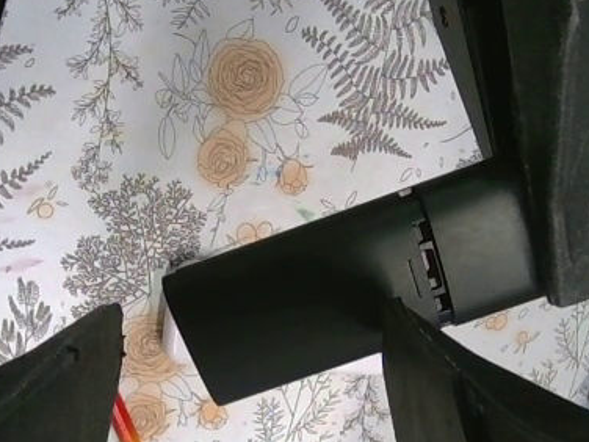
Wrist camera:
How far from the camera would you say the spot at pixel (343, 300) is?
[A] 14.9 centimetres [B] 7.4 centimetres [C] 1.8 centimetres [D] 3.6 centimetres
[A]
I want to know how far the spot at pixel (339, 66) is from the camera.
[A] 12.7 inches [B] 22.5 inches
[A]
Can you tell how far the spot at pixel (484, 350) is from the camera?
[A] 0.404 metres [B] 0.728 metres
[A]
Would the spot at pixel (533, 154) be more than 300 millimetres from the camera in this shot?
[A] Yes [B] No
[B]
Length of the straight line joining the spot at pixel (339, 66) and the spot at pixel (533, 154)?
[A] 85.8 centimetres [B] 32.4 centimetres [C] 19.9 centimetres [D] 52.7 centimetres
[C]
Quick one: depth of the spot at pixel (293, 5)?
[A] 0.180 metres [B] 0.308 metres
[B]
